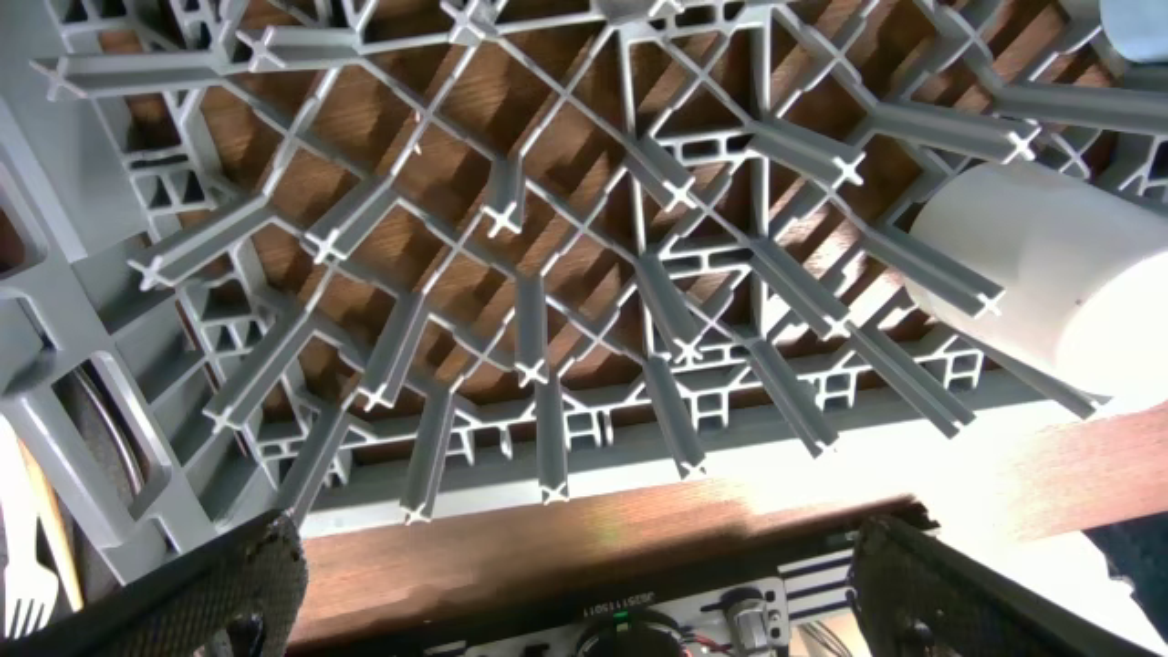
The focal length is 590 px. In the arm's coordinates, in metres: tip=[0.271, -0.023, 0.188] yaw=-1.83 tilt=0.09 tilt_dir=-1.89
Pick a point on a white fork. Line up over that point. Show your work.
White fork: pixel (30, 581)
Going straight down, the gripper lands at: (544, 225)
Offset right in the image ≈ -0.294 m
Offset up in the image ≈ -0.198 m
Image right, in the arm's axes = (cos(yaw), sin(yaw)) = (cos(-1.83), sin(-1.83)) = (-0.256, -0.967)
Image up, in the arm's axes = (-sin(yaw), cos(yaw)) = (0.967, -0.256)
Move = offset right × image right + offset up × image up = -0.294 × (-0.256, -0.967) + (-0.198) × (0.967, -0.256) = (-0.116, 0.335) m
New position = tip + move = (0.271, -0.023) + (-0.116, 0.335) = (0.155, 0.312) m
Distance to move = √((-0.116)² + 0.335²) = 0.355 m
Lined up to begin with (within 0.02 m)? 0.355 ≥ 0.02, so no
